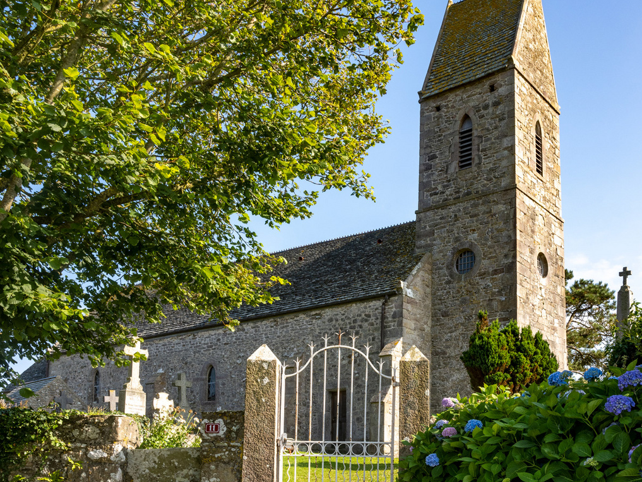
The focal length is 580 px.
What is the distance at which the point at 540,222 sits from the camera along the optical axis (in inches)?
669

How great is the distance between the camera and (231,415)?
23.4 ft

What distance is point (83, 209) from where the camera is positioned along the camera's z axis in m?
7.77

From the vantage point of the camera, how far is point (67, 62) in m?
8.06

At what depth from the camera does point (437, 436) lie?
605 centimetres

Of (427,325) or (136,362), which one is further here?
(427,325)

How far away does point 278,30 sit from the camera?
27.8 ft

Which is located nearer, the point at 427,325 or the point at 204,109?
the point at 204,109

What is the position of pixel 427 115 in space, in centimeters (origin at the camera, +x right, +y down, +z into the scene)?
(351, -409, 1887)

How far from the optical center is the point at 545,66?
756 inches

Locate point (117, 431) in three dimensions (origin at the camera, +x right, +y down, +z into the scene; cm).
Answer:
(-249, 236, 737)

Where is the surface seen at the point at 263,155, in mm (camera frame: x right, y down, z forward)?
(-753, -1160, 8113)

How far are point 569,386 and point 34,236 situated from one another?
625 cm

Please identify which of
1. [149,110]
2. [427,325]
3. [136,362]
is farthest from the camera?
[427,325]

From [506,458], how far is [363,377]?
39.4 ft

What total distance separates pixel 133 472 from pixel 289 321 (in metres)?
11.5

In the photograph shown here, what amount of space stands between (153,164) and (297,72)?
2.92m

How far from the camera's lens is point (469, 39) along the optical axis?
64.0ft

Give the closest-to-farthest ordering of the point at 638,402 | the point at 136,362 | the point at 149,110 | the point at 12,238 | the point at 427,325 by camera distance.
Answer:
the point at 638,402
the point at 12,238
the point at 149,110
the point at 136,362
the point at 427,325

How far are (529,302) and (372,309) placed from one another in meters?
4.56

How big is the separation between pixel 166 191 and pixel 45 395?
82.9ft

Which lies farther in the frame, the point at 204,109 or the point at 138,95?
the point at 204,109

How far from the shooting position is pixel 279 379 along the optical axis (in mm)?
7117
